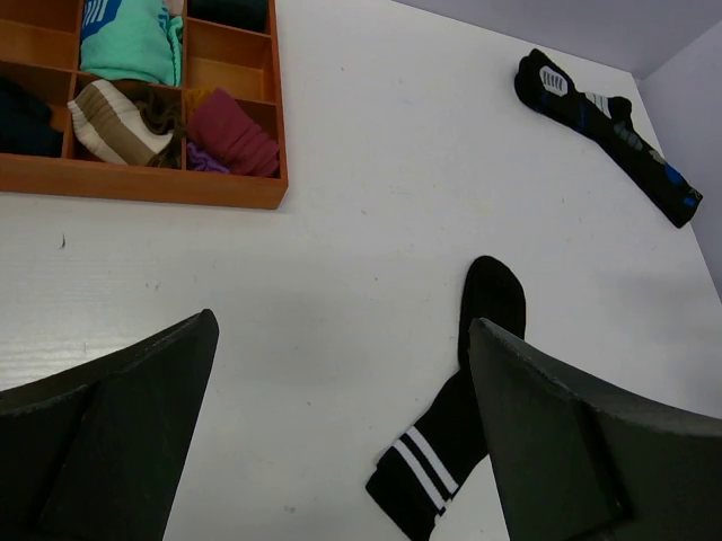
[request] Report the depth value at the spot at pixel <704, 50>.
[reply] Roughly 0.751 m.
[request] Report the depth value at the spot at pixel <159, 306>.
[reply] Roughly 0.366 m.
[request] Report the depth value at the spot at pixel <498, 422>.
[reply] Roughly 0.120 m.
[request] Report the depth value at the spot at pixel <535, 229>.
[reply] Roughly 0.572 m.
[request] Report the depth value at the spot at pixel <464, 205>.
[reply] Roughly 0.537 m.
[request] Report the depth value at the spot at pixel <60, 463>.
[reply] Roughly 0.074 m.
